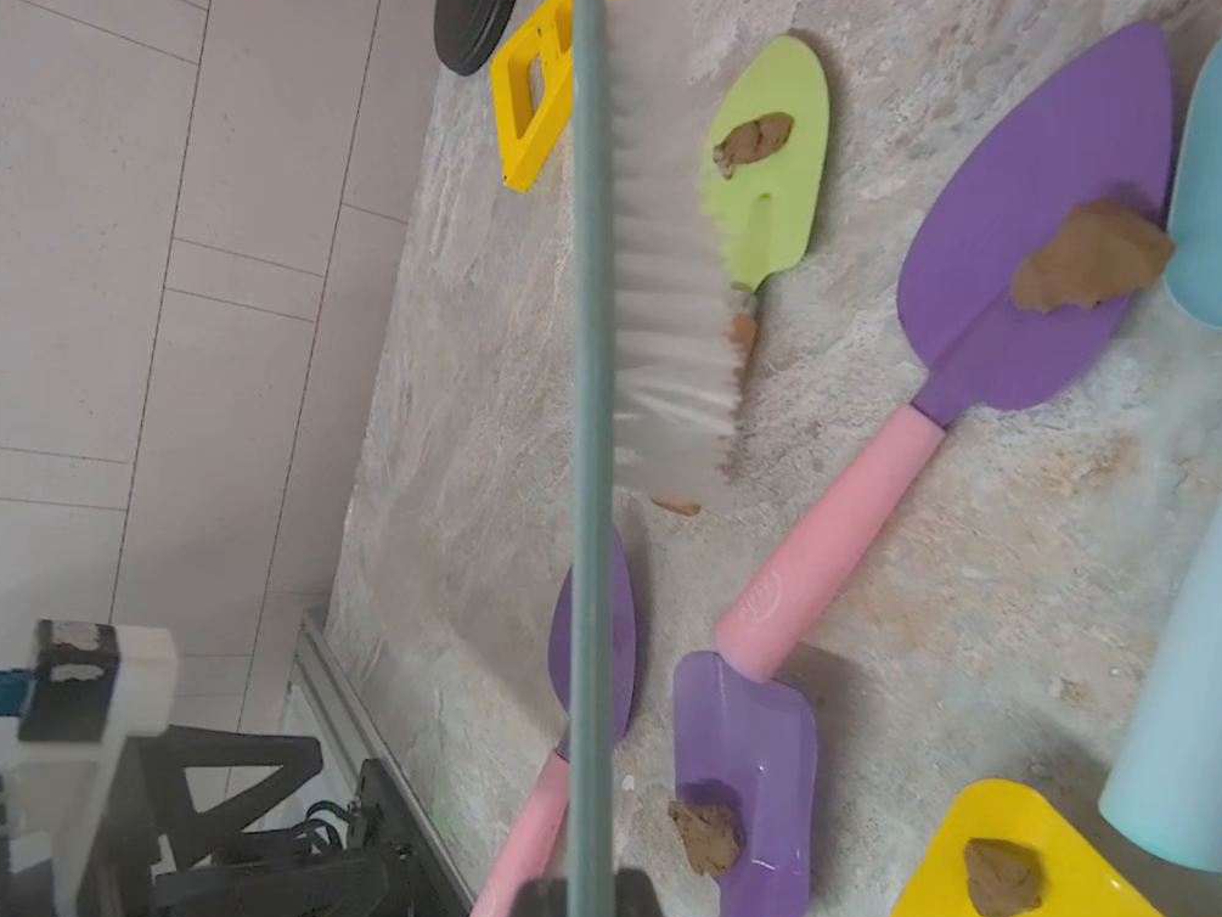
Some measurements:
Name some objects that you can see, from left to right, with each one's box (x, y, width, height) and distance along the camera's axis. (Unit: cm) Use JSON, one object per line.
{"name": "brown clay lump", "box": [669, 800, 73, 77], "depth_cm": 31.7}
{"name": "brown clay lump", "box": [714, 112, 80, 67], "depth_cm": 35.0}
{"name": "purple shovel", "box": [715, 24, 458, 657], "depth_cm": 23.2}
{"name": "brown clay lump", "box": [1010, 198, 166, 115], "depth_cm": 22.1}

